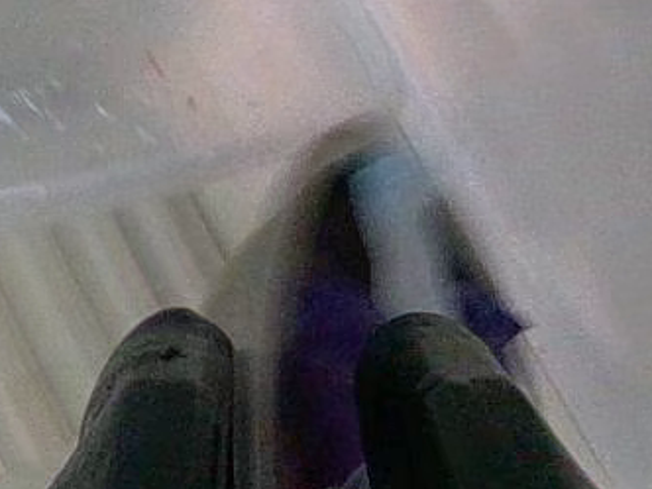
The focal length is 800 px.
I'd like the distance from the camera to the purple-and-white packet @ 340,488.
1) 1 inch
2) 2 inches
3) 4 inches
3) 4 inches
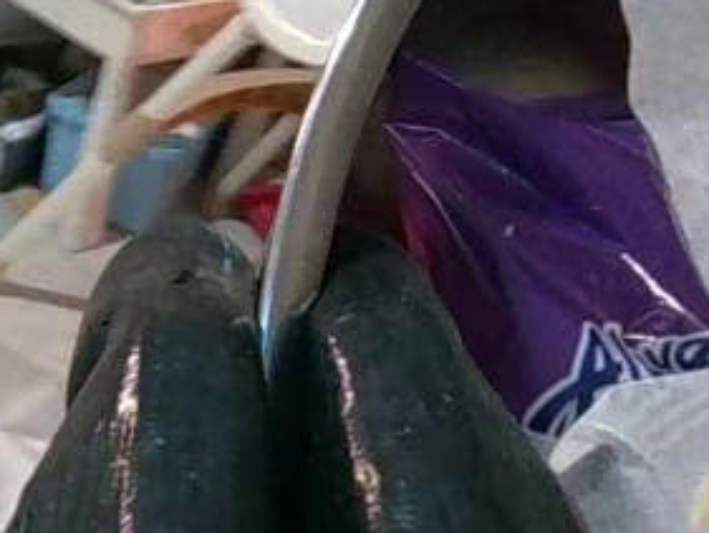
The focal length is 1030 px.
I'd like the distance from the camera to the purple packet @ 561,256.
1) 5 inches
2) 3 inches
1) 5 inches
